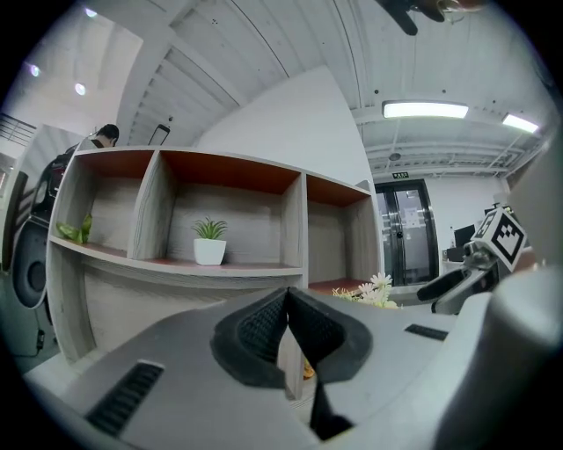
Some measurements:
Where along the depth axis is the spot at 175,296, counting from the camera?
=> 24.1 centimeters
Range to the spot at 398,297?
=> 178.9 centimeters
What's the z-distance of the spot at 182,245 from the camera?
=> 28.0 centimeters
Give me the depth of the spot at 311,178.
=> 30.4 centimeters
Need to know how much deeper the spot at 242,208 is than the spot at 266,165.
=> 8.9 centimeters
